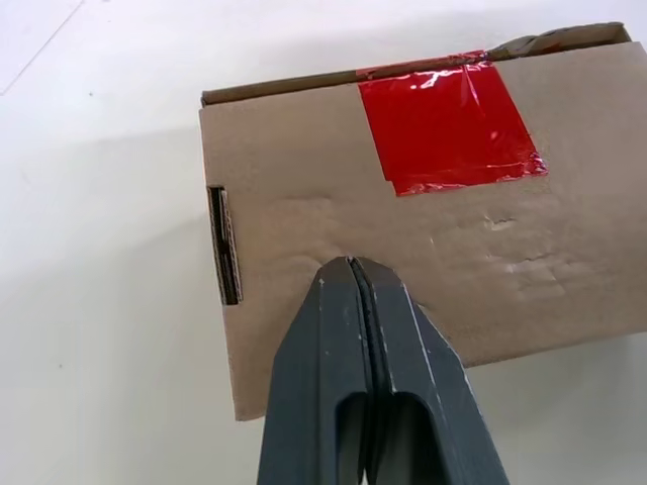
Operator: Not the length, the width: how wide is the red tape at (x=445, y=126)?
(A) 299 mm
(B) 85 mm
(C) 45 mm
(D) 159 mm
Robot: C
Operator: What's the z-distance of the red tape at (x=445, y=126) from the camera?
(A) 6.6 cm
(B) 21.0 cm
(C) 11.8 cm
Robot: C
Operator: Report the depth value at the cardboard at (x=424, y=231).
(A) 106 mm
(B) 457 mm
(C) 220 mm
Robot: A
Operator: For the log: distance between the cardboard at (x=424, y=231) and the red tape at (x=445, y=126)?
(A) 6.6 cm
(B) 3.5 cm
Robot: B
